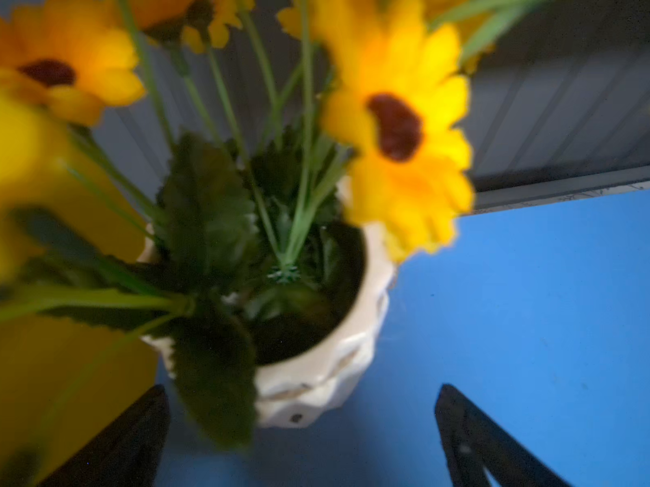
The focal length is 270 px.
> How far back from the lens is the surface at column 588, row 36, in cm? Answer in JSON.
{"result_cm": 26.6}
> how far away is the surface at column 87, row 457 from the camera in this shot
Give it in cm. Answer in JSON.
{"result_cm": 6.0}
> Does the surface at column 588, row 240 sit beyond the 40 cm mark from the camera? Answer in JSON.
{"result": false}
> How much distance separates the camera from the surface at column 598, row 138, in cm? Answer in JSON.
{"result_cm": 36.1}
